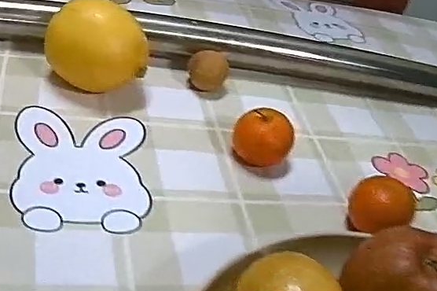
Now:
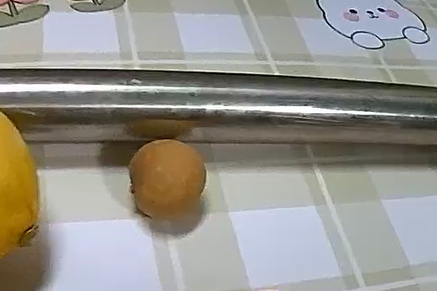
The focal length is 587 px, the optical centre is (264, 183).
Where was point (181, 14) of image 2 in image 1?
[209, 12]
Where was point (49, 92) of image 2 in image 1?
[148, 22]
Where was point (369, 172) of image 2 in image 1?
[320, 92]
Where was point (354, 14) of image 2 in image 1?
[316, 24]
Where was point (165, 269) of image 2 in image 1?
[206, 110]
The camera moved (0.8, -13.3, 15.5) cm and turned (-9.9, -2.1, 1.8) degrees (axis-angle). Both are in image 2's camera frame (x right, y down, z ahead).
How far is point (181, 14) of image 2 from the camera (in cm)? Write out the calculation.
Same point in image 1: (209, 12)
Lens distortion: too large to triangulate
Estimated depth ≈ 28.4 cm
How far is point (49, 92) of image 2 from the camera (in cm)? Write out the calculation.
Same point in image 1: (148, 22)
Lens distortion: too large to triangulate
Estimated depth ≈ 19.2 cm
